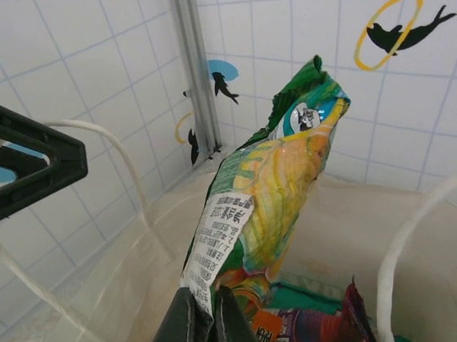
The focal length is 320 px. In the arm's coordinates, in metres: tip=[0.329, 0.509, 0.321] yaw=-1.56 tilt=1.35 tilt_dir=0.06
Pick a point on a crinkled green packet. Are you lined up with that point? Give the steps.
Crinkled green packet: pixel (260, 195)
Going straight down, the gripper lands at: (204, 304)
Error right in the image ≈ 0.021 m
Error up in the image ≈ 0.011 m
Image right, in the arm's axes = (cos(yaw), sin(yaw)) = (cos(-1.56), sin(-1.56)) = (0.011, -1.000)
Image up, in the arm's axes = (-sin(yaw), cos(yaw)) = (1.000, 0.011)
Move = error right × image right + error up × image up = 0.021 × (0.011, -1.000) + 0.011 × (1.000, 0.011) = (0.011, -0.021) m
Goal = tip + move = (0.329, 0.509) + (0.011, -0.021) = (0.340, 0.488) m
Distance to move = √(0.011² + (-0.021)²) = 0.024 m
Lined up (within 0.02 m)? 0.024 ≥ 0.02, so no
